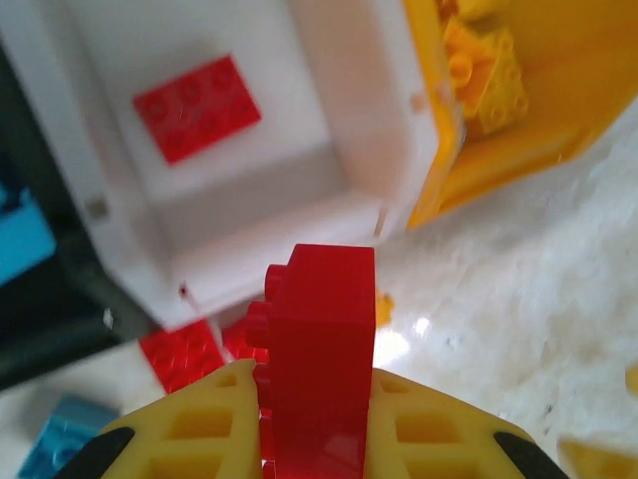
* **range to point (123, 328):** 0.154 m
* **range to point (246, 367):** 0.087 m
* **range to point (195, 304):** 0.164 m
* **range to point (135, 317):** 0.151 m
